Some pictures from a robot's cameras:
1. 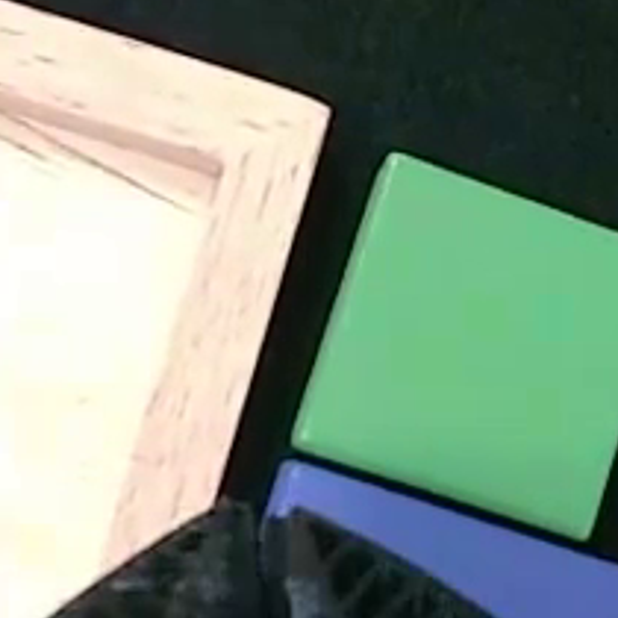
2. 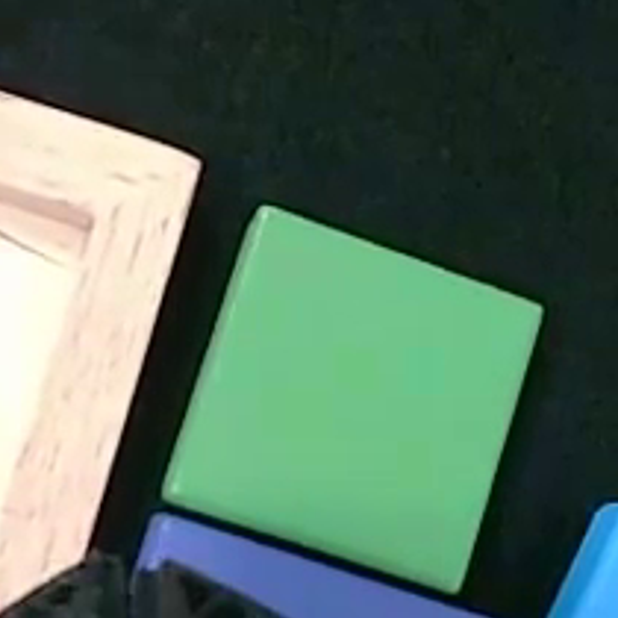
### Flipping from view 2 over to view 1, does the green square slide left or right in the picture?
Right.

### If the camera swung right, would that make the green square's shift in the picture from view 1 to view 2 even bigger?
Yes.

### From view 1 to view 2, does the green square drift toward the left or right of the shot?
Left.

